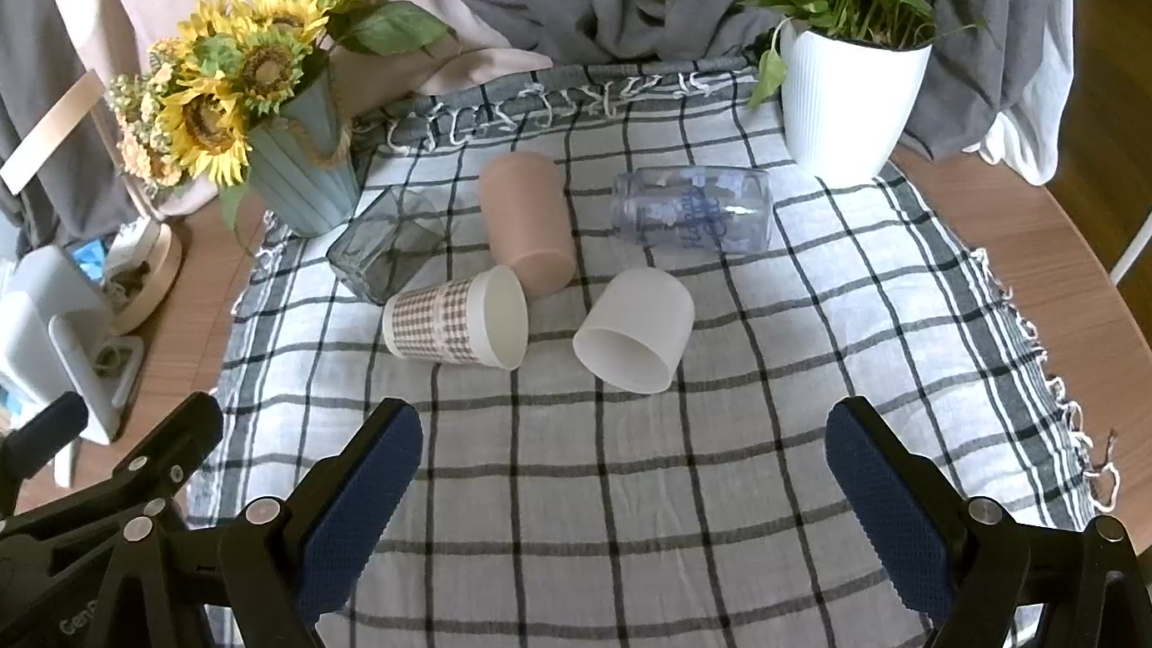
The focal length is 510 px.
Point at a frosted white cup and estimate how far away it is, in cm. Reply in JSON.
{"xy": [631, 340], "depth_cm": 29.9}
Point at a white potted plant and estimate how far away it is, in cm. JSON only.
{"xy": [858, 77], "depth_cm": 36.3}
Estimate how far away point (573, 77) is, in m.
0.566
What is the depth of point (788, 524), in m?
0.269
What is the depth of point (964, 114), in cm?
43.8
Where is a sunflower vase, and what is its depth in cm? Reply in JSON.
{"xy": [303, 175], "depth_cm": 42.2}
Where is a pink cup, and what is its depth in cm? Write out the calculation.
Location: (524, 208)
Opposite edges: (513, 152), (541, 296)
Size in pixels = sqrt((541 - 513)**2 + (296 - 152)**2) = 147 px
True size ~ 12.1 cm
Distance from the camera = focal length * true size / size in pixels = 510 * 12.1 / 147 = 42.0 cm
